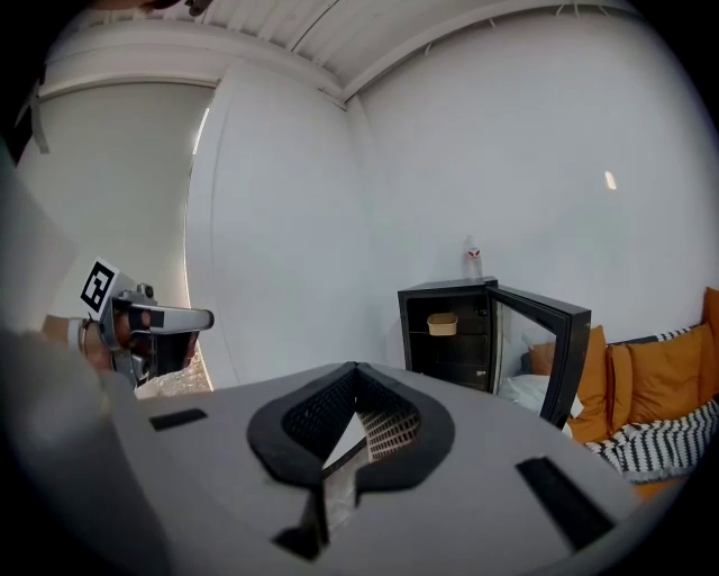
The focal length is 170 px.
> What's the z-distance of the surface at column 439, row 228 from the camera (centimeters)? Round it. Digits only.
88
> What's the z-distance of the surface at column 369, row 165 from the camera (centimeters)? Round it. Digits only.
110
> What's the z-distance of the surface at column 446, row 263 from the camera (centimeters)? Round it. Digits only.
88
